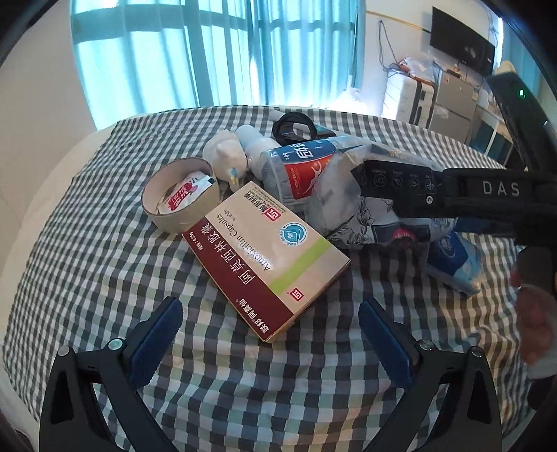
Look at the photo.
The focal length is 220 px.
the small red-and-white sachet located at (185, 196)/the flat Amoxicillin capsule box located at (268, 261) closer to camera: flat Amoxicillin capsule box
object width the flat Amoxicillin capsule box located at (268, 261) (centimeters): 6.7
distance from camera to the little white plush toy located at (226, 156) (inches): 7.6
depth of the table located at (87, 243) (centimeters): 18.6
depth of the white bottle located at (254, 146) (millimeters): 211
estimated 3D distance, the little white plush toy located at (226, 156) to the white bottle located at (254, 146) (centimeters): 3.7
